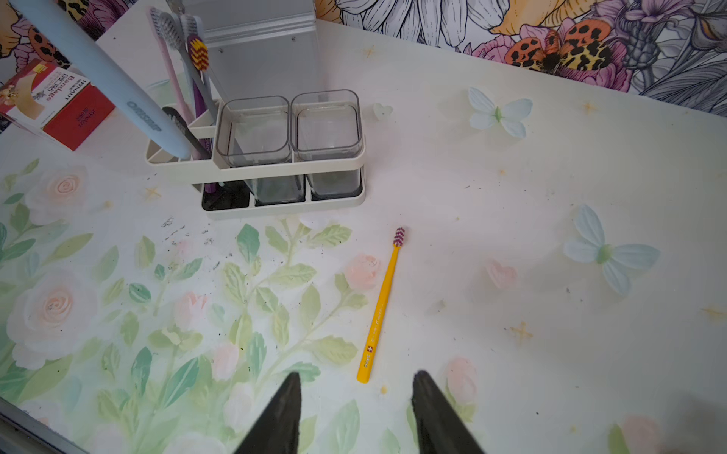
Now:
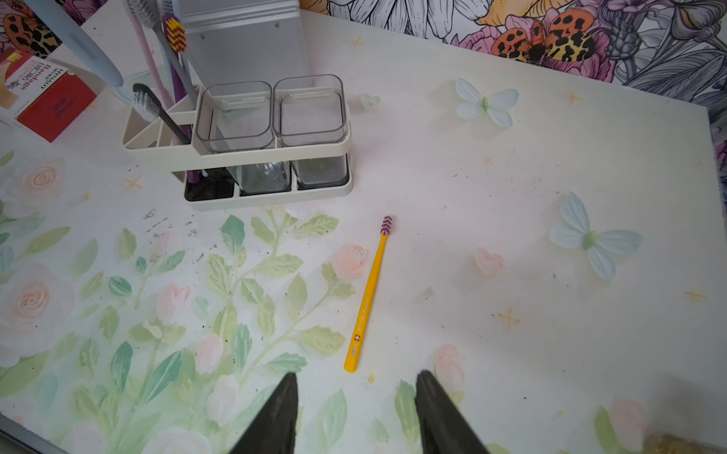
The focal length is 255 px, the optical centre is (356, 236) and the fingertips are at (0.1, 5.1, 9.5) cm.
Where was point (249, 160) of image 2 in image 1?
[266, 174]
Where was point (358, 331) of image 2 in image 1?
[370, 342]
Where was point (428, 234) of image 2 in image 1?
[440, 245]
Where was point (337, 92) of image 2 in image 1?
[352, 106]
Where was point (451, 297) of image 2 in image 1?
[464, 309]
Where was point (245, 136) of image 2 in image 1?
[263, 151]
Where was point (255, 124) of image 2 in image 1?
[271, 137]
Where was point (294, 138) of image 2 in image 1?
[311, 153]
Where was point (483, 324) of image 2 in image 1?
[495, 338]
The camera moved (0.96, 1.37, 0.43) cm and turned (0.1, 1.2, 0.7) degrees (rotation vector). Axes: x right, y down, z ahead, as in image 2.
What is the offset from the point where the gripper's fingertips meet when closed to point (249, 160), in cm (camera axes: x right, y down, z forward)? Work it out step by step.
In image 1: (266, 174)
Lens distortion: small, but non-square pixels can throw off triangulation
Depth by eye ≈ 27.4 cm
Right of the camera ≈ -11.6 cm
Down from the camera ≈ -7.6 cm
Offset = (right, down, depth) - fingertips = (-11.6, -7.6, 27.4) - (0.1, 5.1, 9.5) = (-11.7, -12.7, 17.9) cm
Would the fingertips close on that exact spot? no
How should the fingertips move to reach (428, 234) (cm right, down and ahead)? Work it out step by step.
In image 1: (440, 245)
Lens distortion: small
Corrected for the turn = (440, 245) rotated by (-0.1, -1.2, -0.7) degrees = (434, 244)
Parallax in y = 244 - 234 = 10 px
Pixels from centre = 244 - 236 = 8 px
Depth = (focal length · move down - pixels from centre · move ahead) / parallax = (255 · 1.37 - 8 · 0.43) / 10 = (349.35 - 3.44) / 10 = 345.91 / 10 = 34.6 cm
Right of the camera = (x - centre x) · depth / focal length = (428 - 356) · 34.6 / 255 = 9.8 cm
Down from the camera = (y - centre y) · depth / focal length = (234 - 236) · 34.6 / 255 = -0.3 cm
Offset = (right, down, depth) - fingertips = (9.8, -0.3, 34.6) - (0.1, 5.1, 9.5) = (9.7, -5.4, 25.1) cm
Would the fingertips close on that exact spot? no
